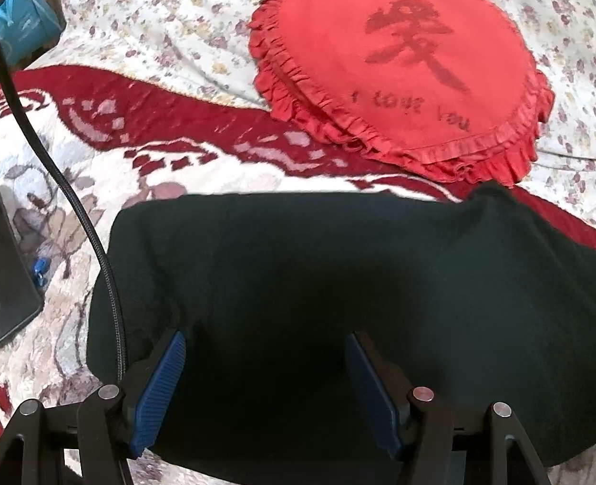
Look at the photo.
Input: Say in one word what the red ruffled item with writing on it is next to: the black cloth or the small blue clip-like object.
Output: Cloth
Input: Estimate, in the real 3D scene, the distance from the surface at (x=214, y=239) to the black pants at (x=316, y=287). No need to be exact. Write numbers in words.
Output: six centimetres
Input: Estimate the extra distance from the camera to the surface at (x=467, y=151) compared with the surface at (x=154, y=410). No need to be exact. Write numbers in words.
Output: twenty centimetres
Input: distance from camera to the black pants at (x=316, y=287)? No need to be exact. Write numbers in words.
Output: fifteen centimetres
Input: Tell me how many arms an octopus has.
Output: An octopus has eight arms.
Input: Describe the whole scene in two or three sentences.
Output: A black piece of cloth, possibly a garment, lies spread out on floral bedding with dark red areas. Behind it is a round red item with ruffled edges, a Chinese character and the words "I love you". Two black gripper fingers with blue pads reach in from the bottom, and a black cable and part of a dark, phone-like device are at the left.
